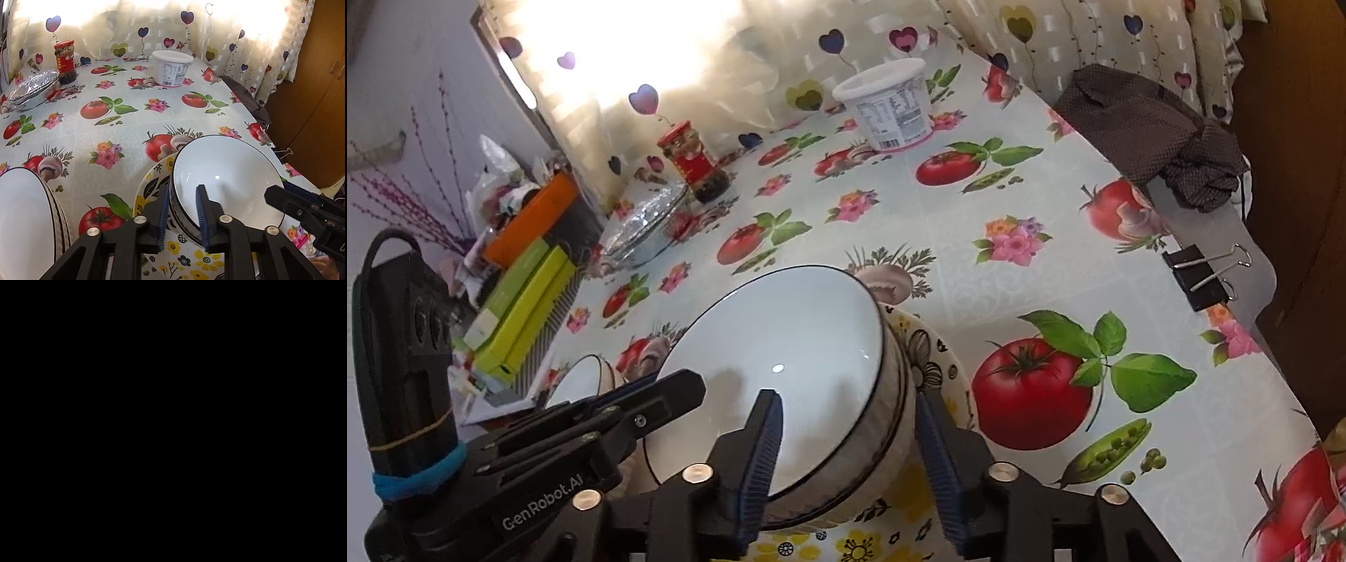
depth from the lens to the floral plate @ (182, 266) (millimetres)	121
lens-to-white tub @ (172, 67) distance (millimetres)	382
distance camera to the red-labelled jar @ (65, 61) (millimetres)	336
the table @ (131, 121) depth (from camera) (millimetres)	302
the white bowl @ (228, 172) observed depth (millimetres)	165
